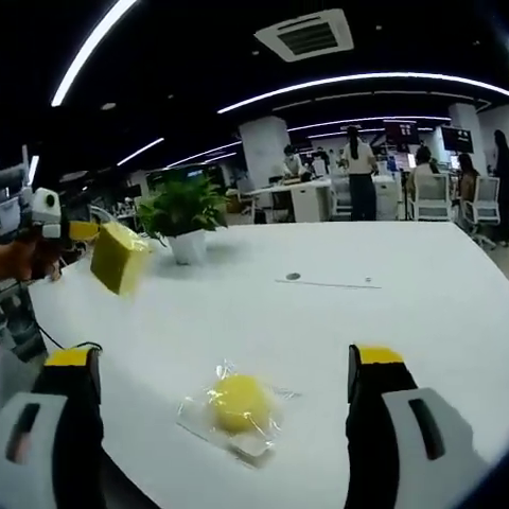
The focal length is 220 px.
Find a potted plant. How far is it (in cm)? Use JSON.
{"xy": [185, 207], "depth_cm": 80.5}
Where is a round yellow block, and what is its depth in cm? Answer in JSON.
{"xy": [241, 405], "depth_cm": 23.0}
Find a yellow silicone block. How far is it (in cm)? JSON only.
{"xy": [121, 251], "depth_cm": 27.0}
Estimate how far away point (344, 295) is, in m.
0.455
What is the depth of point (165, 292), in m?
0.689
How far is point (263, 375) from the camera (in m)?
0.312
